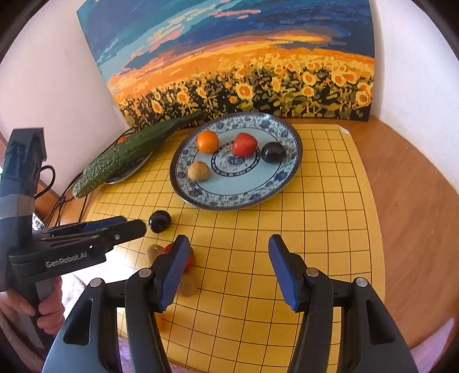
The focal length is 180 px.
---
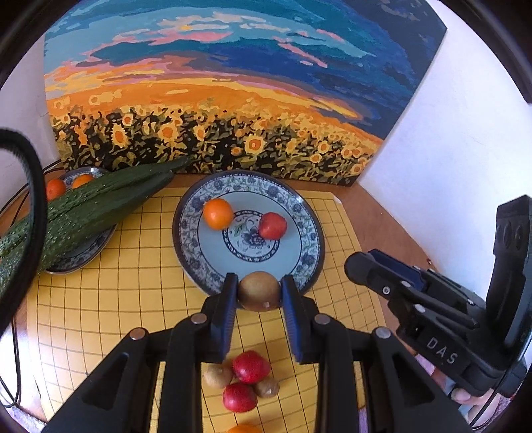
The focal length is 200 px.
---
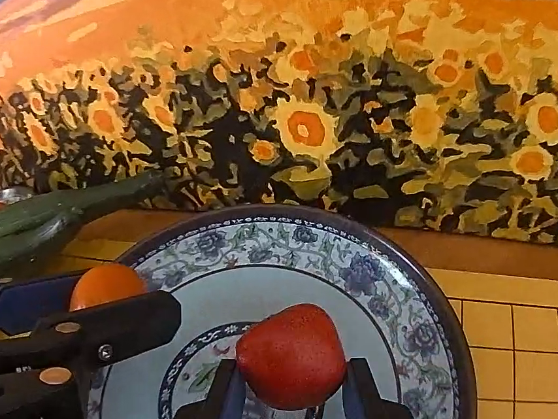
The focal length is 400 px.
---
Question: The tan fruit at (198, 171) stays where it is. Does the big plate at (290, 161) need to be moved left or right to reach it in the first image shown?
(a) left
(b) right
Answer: (a)

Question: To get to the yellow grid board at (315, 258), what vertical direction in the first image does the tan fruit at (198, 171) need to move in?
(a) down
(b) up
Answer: (a)

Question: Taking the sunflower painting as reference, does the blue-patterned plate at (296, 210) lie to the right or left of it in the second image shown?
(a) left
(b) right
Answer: (b)

